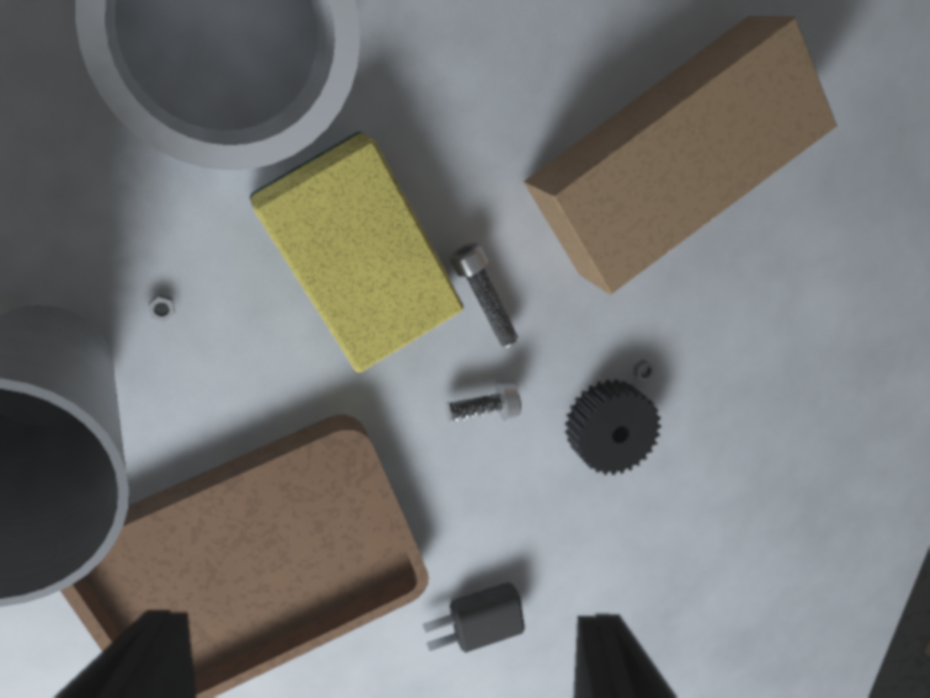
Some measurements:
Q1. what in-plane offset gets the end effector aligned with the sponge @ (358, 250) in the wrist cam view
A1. Left 3.5 centimeters, up 0.5 centimeters

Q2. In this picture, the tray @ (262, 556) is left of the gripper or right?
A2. Left

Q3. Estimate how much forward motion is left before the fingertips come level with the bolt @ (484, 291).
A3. 29.5 centimeters

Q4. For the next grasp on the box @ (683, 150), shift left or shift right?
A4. Right

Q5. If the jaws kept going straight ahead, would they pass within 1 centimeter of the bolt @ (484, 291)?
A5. No

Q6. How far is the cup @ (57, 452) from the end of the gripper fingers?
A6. 28.6 centimeters

